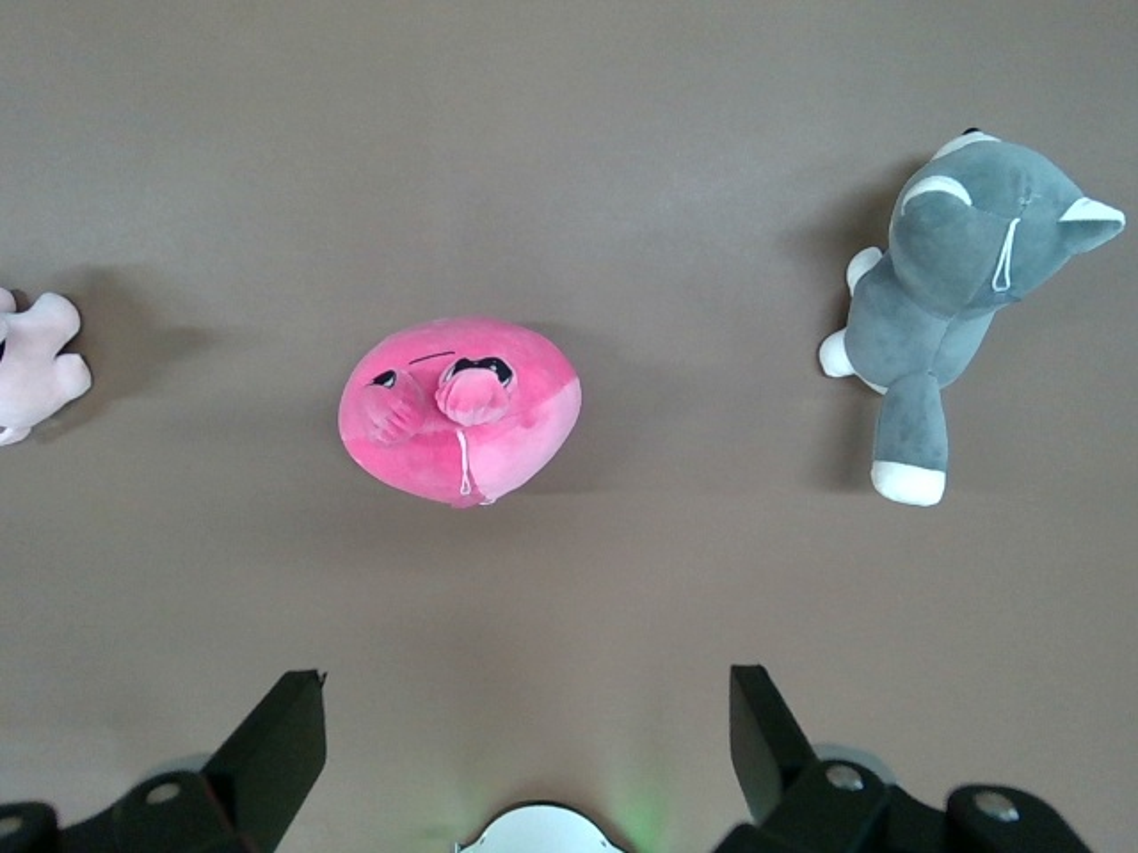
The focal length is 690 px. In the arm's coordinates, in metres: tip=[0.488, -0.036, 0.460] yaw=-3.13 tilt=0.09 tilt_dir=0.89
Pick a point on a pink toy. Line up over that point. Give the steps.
Pink toy: pixel (459, 407)
Spot straight below the gripper: (585, 399)
Offset right in the image ≈ -0.074 m
Offset up in the image ≈ 0.023 m
Image right, in the arm's axes = (cos(yaw), sin(yaw)) = (cos(-3.13), sin(-3.13)) = (-1.000, -0.012)
Image up, in the arm's axes = (-sin(yaw), cos(yaw)) = (0.012, -1.000)
Move = offset right * image right + offset up * image up = -0.074 * (-1.000, -0.012) + 0.023 * (0.012, -1.000) = (0.074, -0.022) m
Target = tip + move = (0.488, -0.036) + (0.074, -0.022) = (0.562, -0.058) m
Distance to move = sqrt(0.074^2 + (-0.022)^2) = 0.077 m
Lined up already (within 0.02 m)? 0.077 >= 0.02, so no
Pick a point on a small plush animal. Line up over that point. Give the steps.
Small plush animal: pixel (989, 217)
Spot straight below the gripper: (585, 399)
Offset right in the image ≈ 0.265 m
Offset up in the image ≈ 0.139 m
Image right, in the arm's axes = (cos(yaw), sin(yaw)) = (cos(-3.13), sin(-3.13)) = (-1.000, -0.012)
Image up, in the arm's axes = (-sin(yaw), cos(yaw)) = (0.012, -1.000)
Move = offset right * image right + offset up * image up = 0.265 * (-1.000, -0.012) + 0.139 * (0.012, -1.000) = (-0.263, -0.142) m
Target = tip + move = (0.488, -0.036) + (-0.263, -0.142) = (0.225, -0.178) m
Distance to move = sqrt((-0.263)^2 + (-0.142)^2) = 0.299 m
Lined up already (within 0.02 m)? 0.299 >= 0.02, so no
